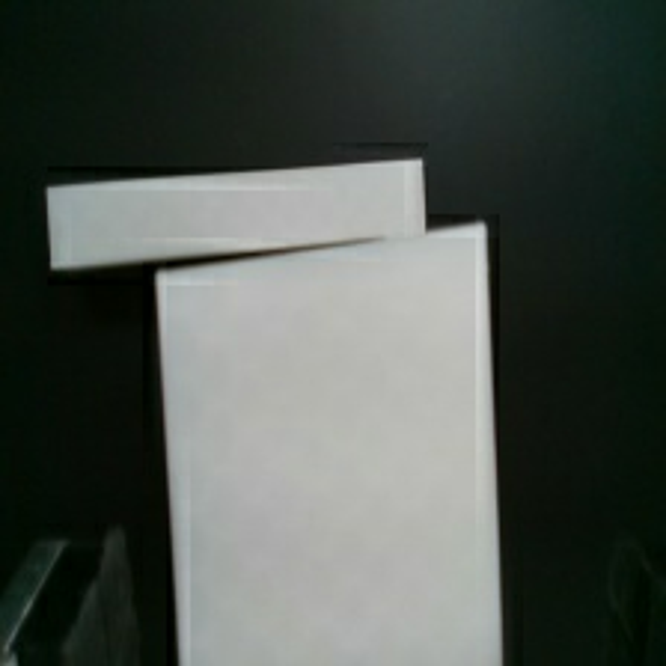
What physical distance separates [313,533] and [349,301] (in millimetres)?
25

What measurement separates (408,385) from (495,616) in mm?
31

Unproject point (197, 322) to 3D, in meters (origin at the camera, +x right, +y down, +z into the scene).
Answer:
(-0.025, -0.001, 0.082)

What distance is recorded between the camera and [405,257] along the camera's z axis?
0.09 metres

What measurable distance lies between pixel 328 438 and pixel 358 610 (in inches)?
0.75

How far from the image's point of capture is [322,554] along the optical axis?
86 mm

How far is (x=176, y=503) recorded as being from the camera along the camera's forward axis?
83mm

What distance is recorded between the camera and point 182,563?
0.272ft

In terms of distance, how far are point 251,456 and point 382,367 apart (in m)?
0.03

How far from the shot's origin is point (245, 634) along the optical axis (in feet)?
0.28

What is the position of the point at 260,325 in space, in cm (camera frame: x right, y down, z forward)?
(-1.4, 0.0, 8.3)

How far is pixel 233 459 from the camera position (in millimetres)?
83

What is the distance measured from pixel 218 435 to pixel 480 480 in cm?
4.9

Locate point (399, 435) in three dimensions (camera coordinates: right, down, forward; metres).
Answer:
(0.011, 0.011, 0.087)

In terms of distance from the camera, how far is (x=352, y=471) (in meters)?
0.09

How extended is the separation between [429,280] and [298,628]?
0.04 metres

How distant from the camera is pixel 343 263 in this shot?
0.277ft

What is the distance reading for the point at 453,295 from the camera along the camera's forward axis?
0.287ft
